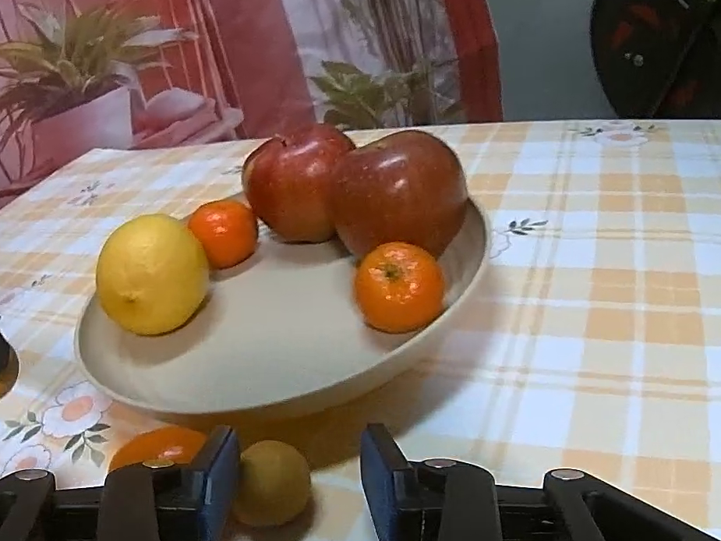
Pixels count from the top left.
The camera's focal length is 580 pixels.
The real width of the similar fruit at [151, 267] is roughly 5.3 cm.
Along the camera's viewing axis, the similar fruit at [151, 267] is 25.1 cm out.
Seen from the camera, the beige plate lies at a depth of 24.9 cm.
